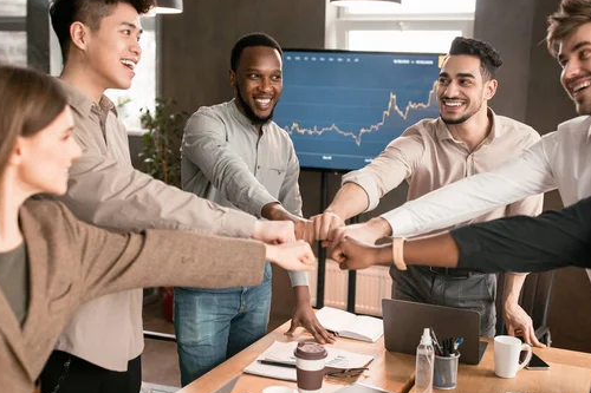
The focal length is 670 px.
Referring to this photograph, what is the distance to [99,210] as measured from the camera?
174 cm

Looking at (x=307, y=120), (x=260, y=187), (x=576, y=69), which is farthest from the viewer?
(x=307, y=120)

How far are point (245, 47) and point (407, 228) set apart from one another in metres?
1.08

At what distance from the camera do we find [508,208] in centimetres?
261

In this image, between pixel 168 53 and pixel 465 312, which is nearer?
pixel 465 312

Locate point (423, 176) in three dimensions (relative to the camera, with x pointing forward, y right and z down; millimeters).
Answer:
(2688, 514, -80)

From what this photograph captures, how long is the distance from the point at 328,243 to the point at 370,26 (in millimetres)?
2996

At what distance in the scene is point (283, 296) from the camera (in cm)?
514

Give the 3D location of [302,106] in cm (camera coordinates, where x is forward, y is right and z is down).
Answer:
(455, 4, -61)

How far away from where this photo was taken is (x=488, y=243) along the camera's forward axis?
172 cm

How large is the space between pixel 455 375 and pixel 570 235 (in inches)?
22.0

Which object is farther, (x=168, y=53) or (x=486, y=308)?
(x=168, y=53)

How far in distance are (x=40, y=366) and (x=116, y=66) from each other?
0.94 m

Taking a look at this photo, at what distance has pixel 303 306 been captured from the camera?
2.40 metres

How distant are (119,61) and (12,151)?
0.76m

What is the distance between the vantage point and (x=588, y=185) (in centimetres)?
208

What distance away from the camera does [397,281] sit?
2572mm

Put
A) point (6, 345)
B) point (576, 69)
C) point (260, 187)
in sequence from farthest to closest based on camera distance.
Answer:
point (260, 187), point (576, 69), point (6, 345)

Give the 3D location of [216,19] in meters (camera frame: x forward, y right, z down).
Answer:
(5.11, -0.60, -1.35)

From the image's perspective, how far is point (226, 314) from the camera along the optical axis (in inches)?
97.7

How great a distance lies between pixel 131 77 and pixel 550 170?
142 cm

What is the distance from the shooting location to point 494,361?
2.04 meters

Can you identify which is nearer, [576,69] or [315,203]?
[576,69]
